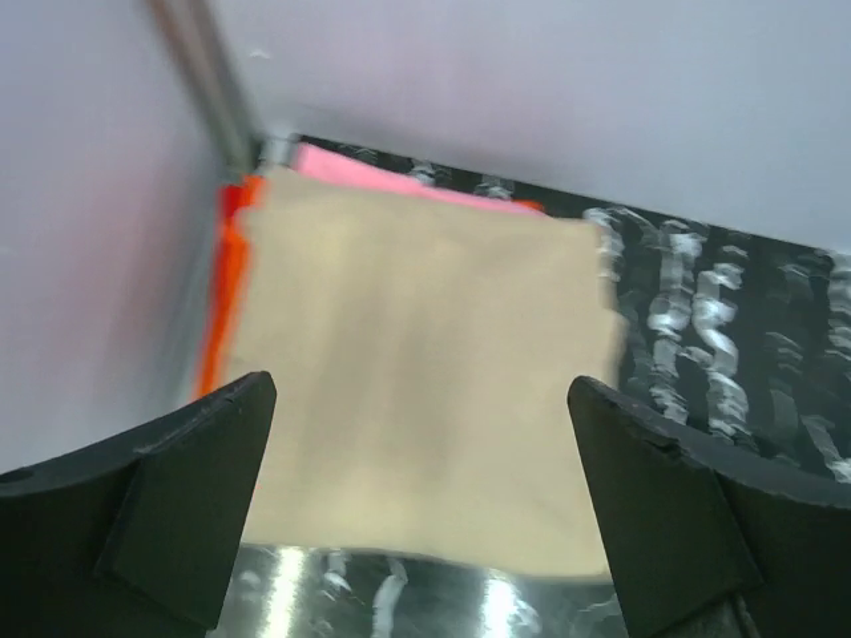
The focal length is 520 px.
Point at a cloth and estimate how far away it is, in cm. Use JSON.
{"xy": [423, 331], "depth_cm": 30.6}
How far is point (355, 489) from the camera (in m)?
0.274
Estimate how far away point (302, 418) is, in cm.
28.4
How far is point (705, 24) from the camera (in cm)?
27.0
